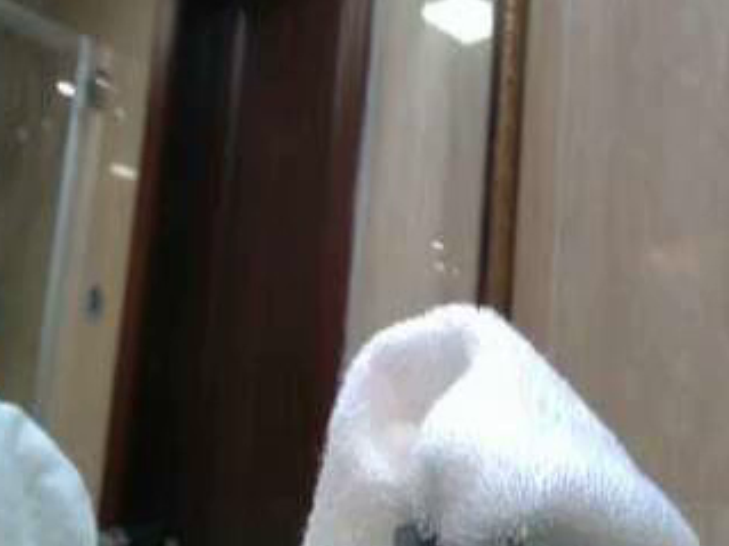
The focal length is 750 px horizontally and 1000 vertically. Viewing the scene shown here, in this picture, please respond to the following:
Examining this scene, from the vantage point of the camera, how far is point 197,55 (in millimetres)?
1864

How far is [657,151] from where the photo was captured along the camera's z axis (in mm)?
767

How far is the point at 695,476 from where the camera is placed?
0.67 meters

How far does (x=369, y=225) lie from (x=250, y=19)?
31.46 inches

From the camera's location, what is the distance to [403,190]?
3.495 feet

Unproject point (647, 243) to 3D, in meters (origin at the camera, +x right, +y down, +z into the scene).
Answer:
(0.294, -0.023, 0.756)

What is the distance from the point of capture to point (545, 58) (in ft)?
2.96

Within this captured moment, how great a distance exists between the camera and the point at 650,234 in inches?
29.74

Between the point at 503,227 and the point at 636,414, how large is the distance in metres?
0.22

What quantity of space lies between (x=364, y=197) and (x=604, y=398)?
1.604 feet

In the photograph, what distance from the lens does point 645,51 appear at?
805 millimetres

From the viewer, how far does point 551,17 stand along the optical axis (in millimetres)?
909

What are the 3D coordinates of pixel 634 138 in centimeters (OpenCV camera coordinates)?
(29.2, -11.0, 79.3)

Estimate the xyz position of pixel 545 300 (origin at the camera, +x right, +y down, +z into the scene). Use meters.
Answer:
(0.206, 0.024, 0.839)

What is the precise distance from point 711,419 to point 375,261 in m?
0.53

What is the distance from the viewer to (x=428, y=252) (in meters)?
1.00
